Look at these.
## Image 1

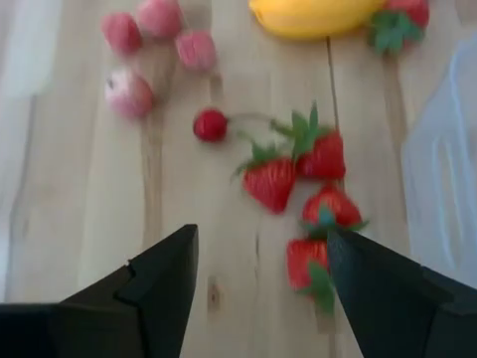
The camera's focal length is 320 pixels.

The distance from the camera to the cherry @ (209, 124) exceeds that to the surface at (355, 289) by 12 centimetres.
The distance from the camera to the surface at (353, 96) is 22 centimetres.
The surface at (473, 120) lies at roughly 20 centimetres from the camera.
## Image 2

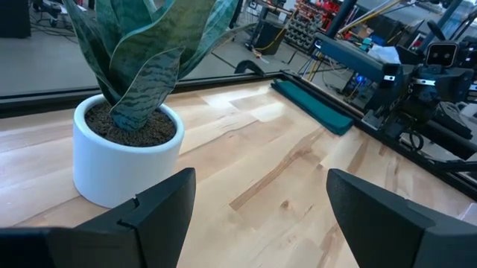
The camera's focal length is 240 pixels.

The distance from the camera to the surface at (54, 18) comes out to 237 centimetres.
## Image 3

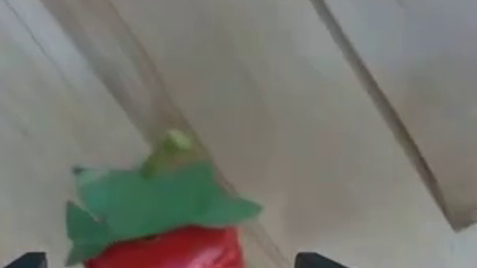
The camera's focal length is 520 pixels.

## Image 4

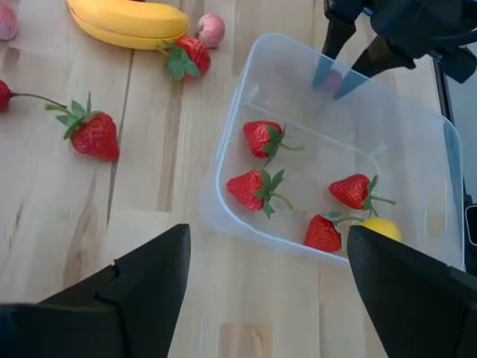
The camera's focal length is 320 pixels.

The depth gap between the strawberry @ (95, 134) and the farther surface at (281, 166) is 8 centimetres.
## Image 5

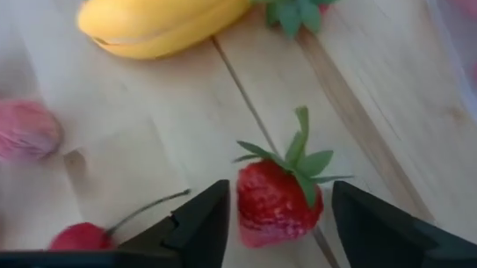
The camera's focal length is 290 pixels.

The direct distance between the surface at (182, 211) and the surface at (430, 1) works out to 15 centimetres.
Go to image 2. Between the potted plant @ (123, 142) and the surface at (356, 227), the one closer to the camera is the surface at (356, 227).
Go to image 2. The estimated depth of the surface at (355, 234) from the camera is 9 centimetres.
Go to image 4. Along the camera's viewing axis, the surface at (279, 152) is 30 centimetres out.
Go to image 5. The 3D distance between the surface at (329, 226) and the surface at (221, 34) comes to 10 centimetres.
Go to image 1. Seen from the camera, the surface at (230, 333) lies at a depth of 19 centimetres.
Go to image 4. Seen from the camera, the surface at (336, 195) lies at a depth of 30 centimetres.
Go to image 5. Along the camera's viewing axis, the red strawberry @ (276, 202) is 9 centimetres out.
